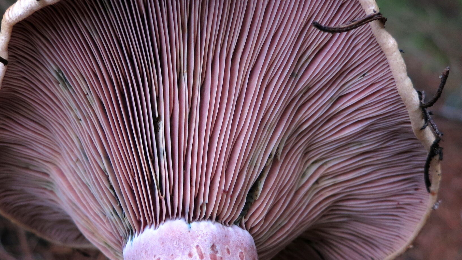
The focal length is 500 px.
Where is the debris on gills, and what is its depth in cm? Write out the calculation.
Pixel: (351, 24)
Endpoints: (313, 25), (386, 18)
Size in the image = sqrt((386 - 313)^2 + (25 - 18)^2) = 73 px
Physical size ≈ 1.2 cm
Distance = focal length * physical size / size in the image = 500 * 1.2 / 73 = 8.2 cm
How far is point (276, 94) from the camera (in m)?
0.09
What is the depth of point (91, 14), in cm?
8.2
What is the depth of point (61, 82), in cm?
9.0
